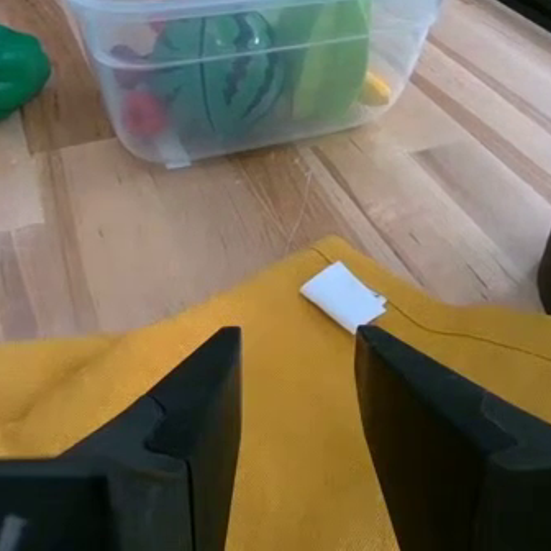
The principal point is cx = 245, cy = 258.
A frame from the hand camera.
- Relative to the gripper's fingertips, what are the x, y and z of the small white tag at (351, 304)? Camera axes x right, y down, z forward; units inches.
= (0.9, -0.1, 3.0)
